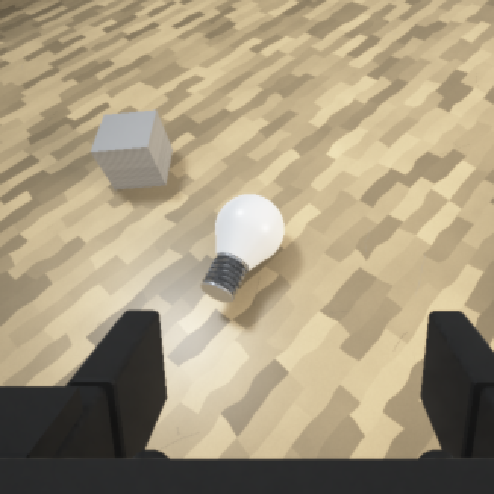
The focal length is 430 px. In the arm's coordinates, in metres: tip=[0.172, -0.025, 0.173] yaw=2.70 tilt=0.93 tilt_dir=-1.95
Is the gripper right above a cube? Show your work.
Cube: at (132, 150)
Spot straight below the gripper: (310, 426)
Gap right in the picture ≈ -0.095 m
Gap up in the picture ≈ 0.134 m
Picture right, in the arm's axes = (cos(yaw), sin(yaw)) = (cos(2.70), sin(2.70)) = (-0.904, 0.427)
Picture up, in the arm's axes = (-sin(yaw), cos(yaw)) = (-0.427, -0.904)
Move = gap right × picture right + gap up × picture up = -0.095 × (-0.904, 0.427) + 0.134 × (-0.427, -0.904) = (0.029, -0.162) m
Target = tip + move = (0.172, -0.025) + (0.029, -0.162) = (0.201, -0.187) m
Length of the move = √(0.029² + (-0.162)²) = 0.165 m
Lined up (within 0.02 m)? 0.165 ≥ 0.02, so no
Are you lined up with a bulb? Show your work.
Bulb: at (241, 243)
Spot straight below the gripper: (310, 426)
Gap right in the picture ≈ -0.029 m
Gap up in the picture ≈ 0.071 m
Picture right, in the arm's axes = (cos(yaw), sin(yaw)) = (cos(2.70), sin(2.70)) = (-0.904, 0.427)
Picture up, in the arm's axes = (-sin(yaw), cos(yaw)) = (-0.427, -0.904)
Move = gap right × picture right + gap up × picture up = -0.029 × (-0.904, 0.427) + 0.071 × (-0.427, -0.904) = (-0.004, -0.077) m
Target = tip + move = (0.172, -0.025) + (-0.004, -0.077) = (0.168, -0.102) m
Length of the move = √((-0.004)² + (-0.077)²) = 0.077 m
Lined up (within 0.02 m)? 0.077 ≥ 0.02, so no
